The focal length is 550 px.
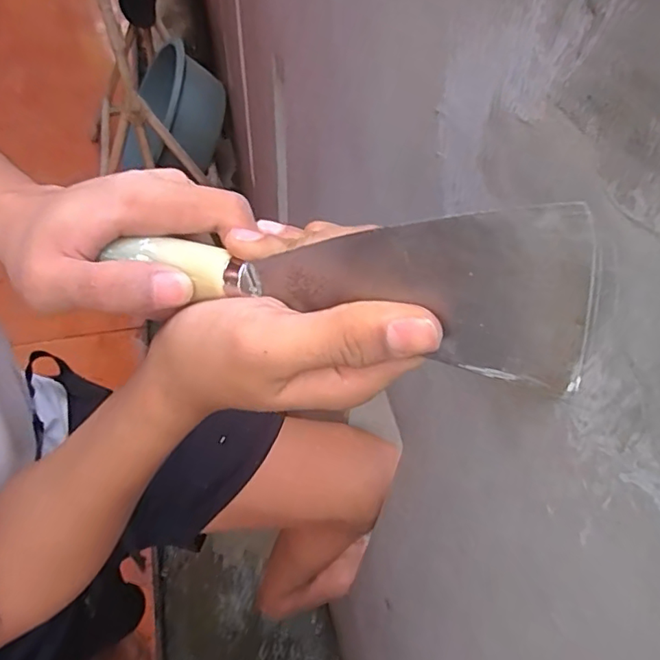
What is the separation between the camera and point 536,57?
0.558 feet

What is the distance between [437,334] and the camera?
17.9 centimetres

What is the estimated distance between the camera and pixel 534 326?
169 mm

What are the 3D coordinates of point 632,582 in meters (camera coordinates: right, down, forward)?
(0.092, 0.077, 0.166)

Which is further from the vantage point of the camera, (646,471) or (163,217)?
(163,217)

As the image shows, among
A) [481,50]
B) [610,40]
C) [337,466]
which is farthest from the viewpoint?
[337,466]

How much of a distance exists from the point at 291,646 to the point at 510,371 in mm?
1329

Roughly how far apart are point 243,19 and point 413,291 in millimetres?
1093

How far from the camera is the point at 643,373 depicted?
0.480ft

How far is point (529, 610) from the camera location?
0.24 m

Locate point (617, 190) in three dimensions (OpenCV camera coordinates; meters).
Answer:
(0.076, -0.037, 0.145)

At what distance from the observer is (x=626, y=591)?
17.0 cm

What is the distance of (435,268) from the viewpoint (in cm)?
17.1

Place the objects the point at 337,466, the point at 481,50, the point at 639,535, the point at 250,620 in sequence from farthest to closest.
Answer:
1. the point at 250,620
2. the point at 337,466
3. the point at 481,50
4. the point at 639,535

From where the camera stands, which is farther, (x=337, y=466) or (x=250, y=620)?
(x=250, y=620)

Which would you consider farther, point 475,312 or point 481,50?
point 481,50

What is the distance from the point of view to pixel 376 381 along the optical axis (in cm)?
20.1

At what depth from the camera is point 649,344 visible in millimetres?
143

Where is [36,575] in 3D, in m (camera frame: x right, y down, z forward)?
(-0.170, 0.143, 0.317)

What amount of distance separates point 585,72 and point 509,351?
8.4 cm

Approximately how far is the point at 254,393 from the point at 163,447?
77 mm

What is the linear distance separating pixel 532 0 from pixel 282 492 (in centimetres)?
49.2
